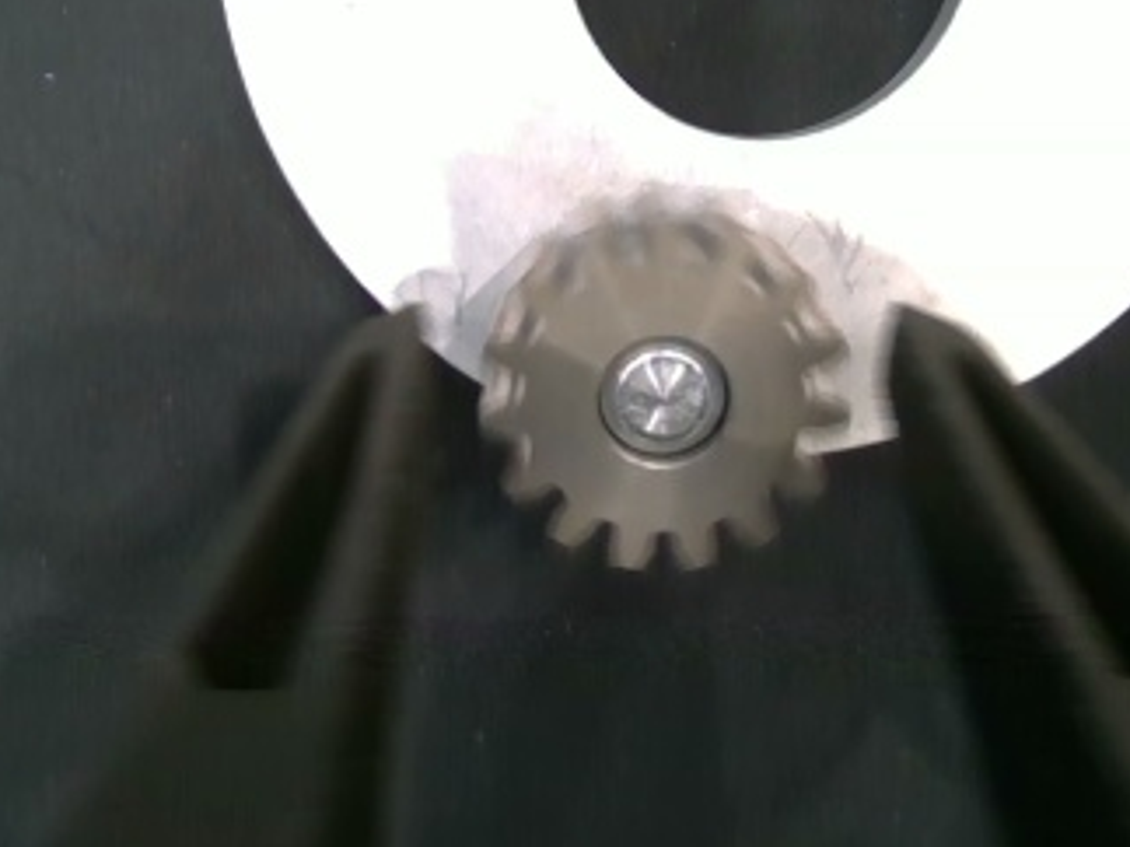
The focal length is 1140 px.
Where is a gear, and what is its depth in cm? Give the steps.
Location: (662, 341)
Edge pixels: (488, 390), (823, 390)
Span in the image = 823 - 488 = 335 px
Real span ~ 3.6 cm
Depth = focal length * real span / span in the image = 1140 * 3.6 / 335 = 12.3 cm
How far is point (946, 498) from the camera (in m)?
0.104
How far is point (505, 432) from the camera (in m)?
0.126
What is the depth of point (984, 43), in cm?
14.1
